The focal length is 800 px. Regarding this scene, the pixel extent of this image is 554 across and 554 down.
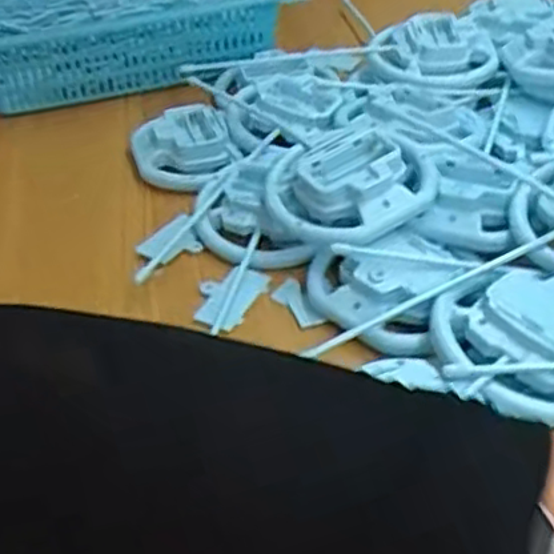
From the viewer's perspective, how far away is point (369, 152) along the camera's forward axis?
50.8 centimetres

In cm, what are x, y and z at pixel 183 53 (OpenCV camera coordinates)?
(-8.5, -20.2, 71.7)

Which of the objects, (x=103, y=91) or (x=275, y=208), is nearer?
(x=275, y=208)

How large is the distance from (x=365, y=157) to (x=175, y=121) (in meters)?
0.182

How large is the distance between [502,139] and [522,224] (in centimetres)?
11.7

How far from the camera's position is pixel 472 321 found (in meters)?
0.424

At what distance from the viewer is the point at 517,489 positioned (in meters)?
0.249

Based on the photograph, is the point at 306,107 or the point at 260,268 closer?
the point at 260,268

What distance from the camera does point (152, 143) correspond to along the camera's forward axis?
1.981 ft

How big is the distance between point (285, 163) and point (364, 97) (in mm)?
132

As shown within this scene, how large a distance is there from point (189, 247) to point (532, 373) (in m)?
0.239

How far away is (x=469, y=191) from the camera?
1.686ft

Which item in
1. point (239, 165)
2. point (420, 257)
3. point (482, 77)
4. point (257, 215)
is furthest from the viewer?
point (482, 77)

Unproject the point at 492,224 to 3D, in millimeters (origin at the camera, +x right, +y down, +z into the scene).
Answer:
(133, -33, 505)

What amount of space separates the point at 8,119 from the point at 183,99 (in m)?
0.161

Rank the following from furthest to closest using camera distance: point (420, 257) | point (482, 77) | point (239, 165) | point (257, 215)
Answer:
point (482, 77)
point (239, 165)
point (257, 215)
point (420, 257)

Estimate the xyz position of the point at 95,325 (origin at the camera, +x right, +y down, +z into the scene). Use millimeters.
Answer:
(-55, 15, 243)

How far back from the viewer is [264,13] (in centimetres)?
71.7

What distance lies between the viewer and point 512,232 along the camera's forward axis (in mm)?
496

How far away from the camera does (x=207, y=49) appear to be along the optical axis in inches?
28.20

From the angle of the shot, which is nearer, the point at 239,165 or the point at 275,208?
the point at 275,208

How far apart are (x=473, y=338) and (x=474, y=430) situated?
0.581ft

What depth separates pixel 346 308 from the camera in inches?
18.34
